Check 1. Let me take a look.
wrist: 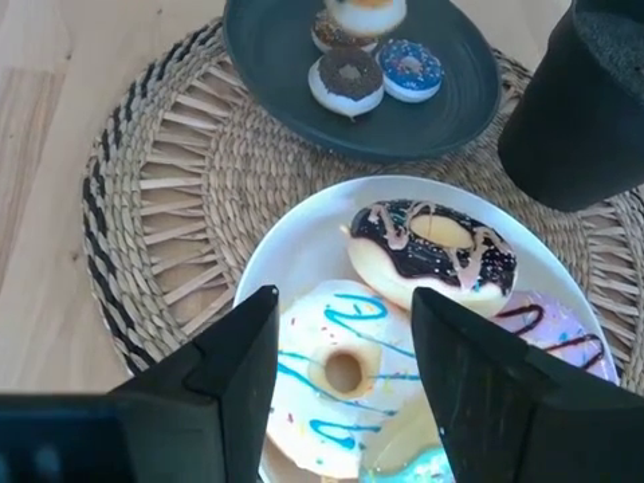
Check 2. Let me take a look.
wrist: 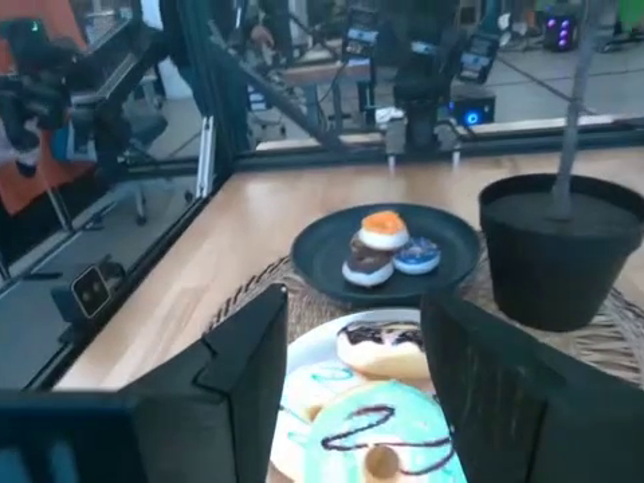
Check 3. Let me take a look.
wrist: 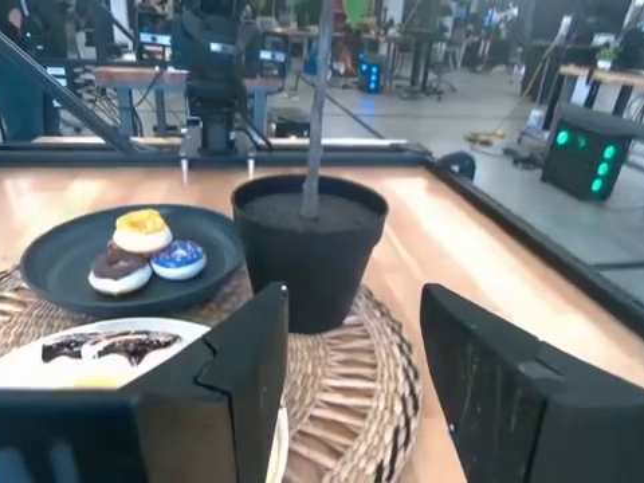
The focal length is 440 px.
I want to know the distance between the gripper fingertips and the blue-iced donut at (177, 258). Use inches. 12.3
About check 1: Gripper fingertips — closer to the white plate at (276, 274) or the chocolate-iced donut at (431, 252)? chocolate-iced donut
